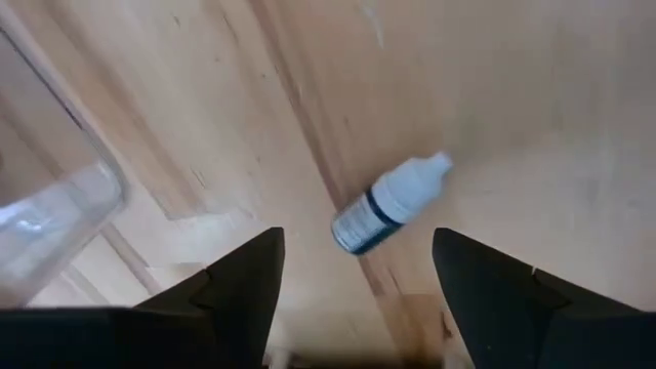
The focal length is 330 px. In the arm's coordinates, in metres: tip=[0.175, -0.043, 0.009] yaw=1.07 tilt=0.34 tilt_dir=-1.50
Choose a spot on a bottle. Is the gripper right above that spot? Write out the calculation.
Bottle: at (406, 188)
Going straight down, the gripper lands at: (373, 208)
Error right in the image ≈ 0.011 m
Error up in the image ≈ 0.011 m
Image right, in the arm's axes = (cos(yaw), sin(yaw)) = (cos(1.07), sin(1.07)) = (0.480, 0.877)
Image up, in the arm's axes = (-sin(yaw), cos(yaw)) = (-0.877, 0.480)
Move = error right * image right + error up * image up = 0.011 * (0.480, 0.877) + 0.011 * (-0.877, 0.480) = (-0.004, 0.015) m
Target = tip + move = (0.175, -0.043) + (-0.004, 0.015) = (0.171, -0.028) m
Distance to move = sqrt((-0.004)^2 + 0.015^2) = 0.016 m
Lined up (within 0.02 m)? 0.016 < 0.02, so yes
